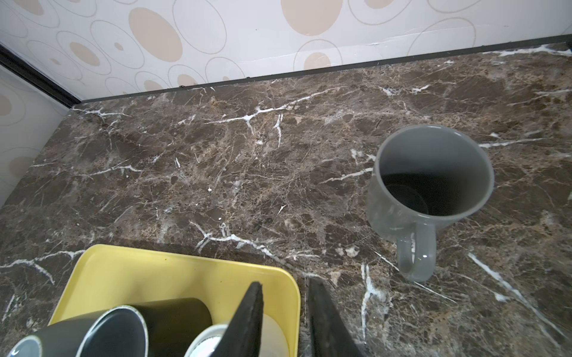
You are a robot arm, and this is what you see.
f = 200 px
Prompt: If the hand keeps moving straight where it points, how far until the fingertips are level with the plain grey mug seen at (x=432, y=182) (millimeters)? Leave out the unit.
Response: 132

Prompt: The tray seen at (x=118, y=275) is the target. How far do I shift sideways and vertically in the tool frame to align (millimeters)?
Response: 264 to the left; 188 down

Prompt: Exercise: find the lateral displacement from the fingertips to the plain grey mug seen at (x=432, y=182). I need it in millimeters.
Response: 165 to the right

